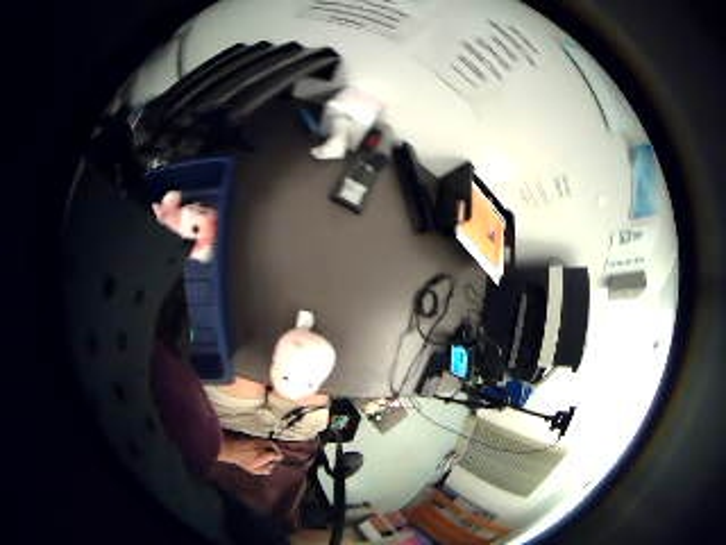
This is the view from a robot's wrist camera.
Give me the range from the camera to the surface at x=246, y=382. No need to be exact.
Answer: Estimated at 36 centimetres.
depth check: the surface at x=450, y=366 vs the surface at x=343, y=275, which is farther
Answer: My answer is the surface at x=450, y=366.
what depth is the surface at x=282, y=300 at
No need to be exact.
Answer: Roughly 33 centimetres.
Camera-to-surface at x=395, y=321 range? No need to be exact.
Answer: The surface at x=395, y=321 sits about 44 centimetres away.
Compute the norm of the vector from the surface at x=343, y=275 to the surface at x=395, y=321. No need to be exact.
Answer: 19 centimetres
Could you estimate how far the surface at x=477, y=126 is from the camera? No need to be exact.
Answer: Around 34 centimetres.
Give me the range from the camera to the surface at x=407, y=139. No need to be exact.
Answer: About 48 centimetres from the camera.
